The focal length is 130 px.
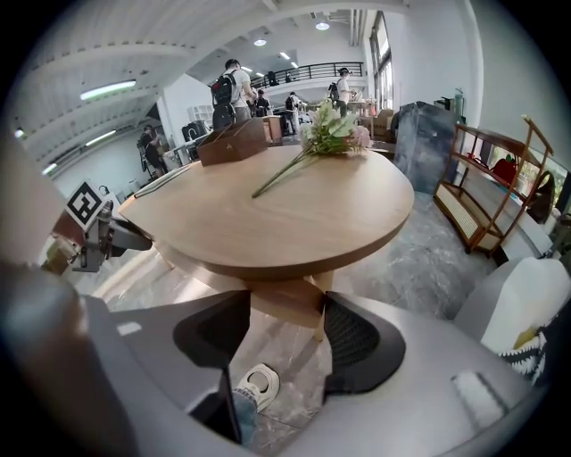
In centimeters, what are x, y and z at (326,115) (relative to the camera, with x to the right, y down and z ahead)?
(8.3, -22.5, 22.2)

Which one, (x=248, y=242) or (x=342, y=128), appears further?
(x=342, y=128)

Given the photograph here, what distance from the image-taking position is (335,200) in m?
0.12

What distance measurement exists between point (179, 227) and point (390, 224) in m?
0.19

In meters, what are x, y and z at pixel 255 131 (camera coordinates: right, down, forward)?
(-0.095, -0.297, 0.367)

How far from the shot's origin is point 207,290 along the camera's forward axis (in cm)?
51.2

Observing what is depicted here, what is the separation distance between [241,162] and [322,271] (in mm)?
344

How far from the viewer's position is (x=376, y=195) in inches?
4.49

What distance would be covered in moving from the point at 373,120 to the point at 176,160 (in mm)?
5085

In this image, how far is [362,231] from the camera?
82 millimetres

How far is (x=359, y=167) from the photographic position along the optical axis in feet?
0.60

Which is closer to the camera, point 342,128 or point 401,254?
point 342,128

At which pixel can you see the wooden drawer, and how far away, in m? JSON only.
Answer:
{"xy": [234, 145], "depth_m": 0.323}

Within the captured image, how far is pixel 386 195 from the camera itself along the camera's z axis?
11.4 centimetres

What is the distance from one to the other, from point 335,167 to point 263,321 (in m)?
0.50

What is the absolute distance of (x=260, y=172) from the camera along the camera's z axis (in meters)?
0.21

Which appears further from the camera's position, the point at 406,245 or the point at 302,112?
the point at 302,112

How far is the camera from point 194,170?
1.254 feet
